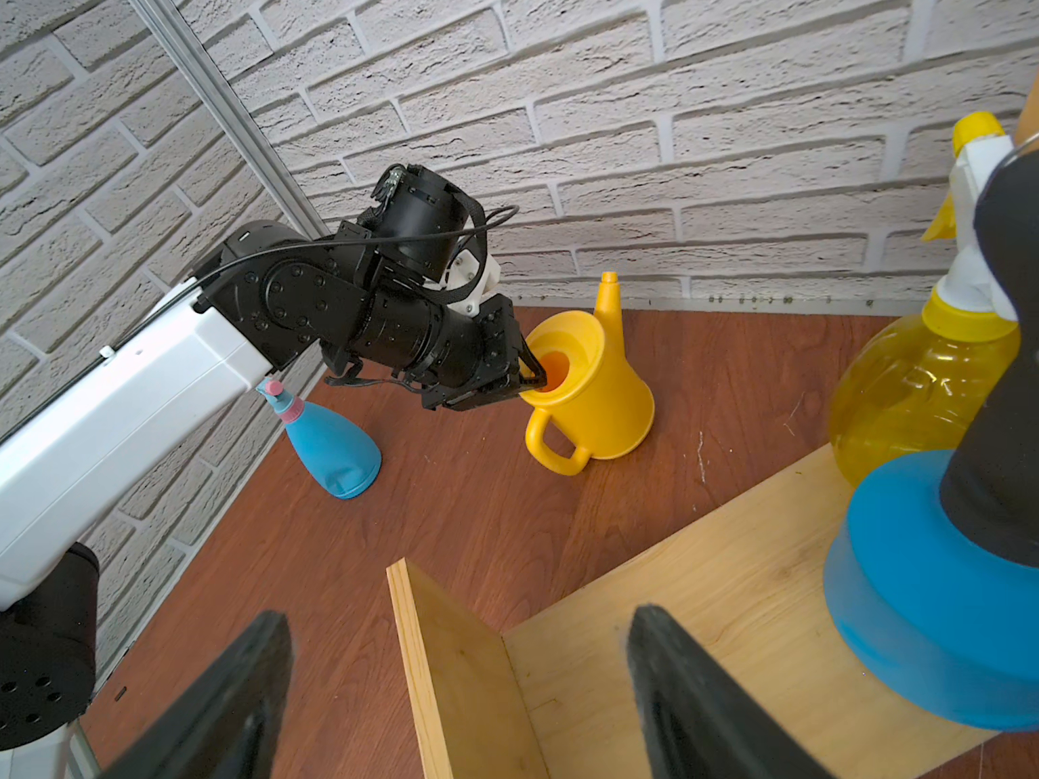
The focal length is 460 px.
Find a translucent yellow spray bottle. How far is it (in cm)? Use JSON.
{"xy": [913, 393], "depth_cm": 24.4}
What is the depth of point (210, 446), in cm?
74.5
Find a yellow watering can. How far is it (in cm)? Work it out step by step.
Position in the image: (595, 399)
Edges: (557, 313), (601, 459)
Apparent size = √((601 - 557)² + (459 - 313)²) = 152 px
Physical size ≈ 15.0 cm
Distance from the camera = focal length · physical size / apparent size = 460 · 15.0 / 152 = 45.4 cm
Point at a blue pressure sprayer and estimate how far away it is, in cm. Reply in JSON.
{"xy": [962, 646], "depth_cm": 17.7}
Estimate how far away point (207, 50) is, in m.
0.66
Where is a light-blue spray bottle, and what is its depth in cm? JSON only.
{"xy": [328, 441], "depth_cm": 55.4}
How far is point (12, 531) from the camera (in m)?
0.22
